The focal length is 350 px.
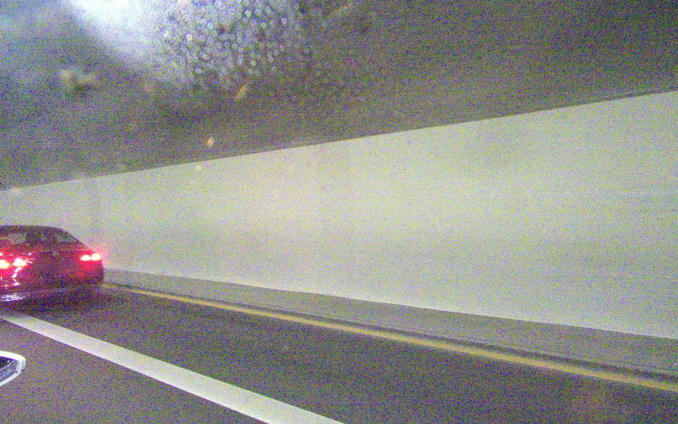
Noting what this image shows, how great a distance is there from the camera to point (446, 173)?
6030 mm

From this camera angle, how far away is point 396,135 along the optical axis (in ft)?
20.8

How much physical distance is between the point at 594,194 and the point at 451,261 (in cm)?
220

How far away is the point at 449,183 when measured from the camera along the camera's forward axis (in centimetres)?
604

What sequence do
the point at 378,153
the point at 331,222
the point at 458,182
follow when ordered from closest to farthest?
the point at 458,182, the point at 378,153, the point at 331,222

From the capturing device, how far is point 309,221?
7.66 meters

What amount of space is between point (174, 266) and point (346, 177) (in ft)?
19.2

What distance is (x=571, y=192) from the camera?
5.14m

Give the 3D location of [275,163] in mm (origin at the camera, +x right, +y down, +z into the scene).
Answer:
(-1429, -1037, 7956)

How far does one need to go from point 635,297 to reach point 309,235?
5479 mm

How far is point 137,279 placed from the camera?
30.7 feet

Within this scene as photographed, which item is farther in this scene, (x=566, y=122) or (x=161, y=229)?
(x=161, y=229)

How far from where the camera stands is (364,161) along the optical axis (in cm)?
680

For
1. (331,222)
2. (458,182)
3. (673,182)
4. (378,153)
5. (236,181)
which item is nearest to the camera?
(673,182)

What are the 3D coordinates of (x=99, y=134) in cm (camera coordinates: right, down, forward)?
(-733, -228, 1088)

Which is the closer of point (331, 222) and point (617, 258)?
point (617, 258)

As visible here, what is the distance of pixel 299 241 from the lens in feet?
25.4

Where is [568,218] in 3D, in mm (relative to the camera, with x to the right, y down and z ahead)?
(3347, 96, 5157)

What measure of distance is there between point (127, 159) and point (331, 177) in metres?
7.28

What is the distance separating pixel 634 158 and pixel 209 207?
28.5 feet

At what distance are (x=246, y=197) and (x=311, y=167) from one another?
212cm

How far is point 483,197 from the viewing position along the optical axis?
227 inches

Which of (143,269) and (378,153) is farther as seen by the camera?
(143,269)
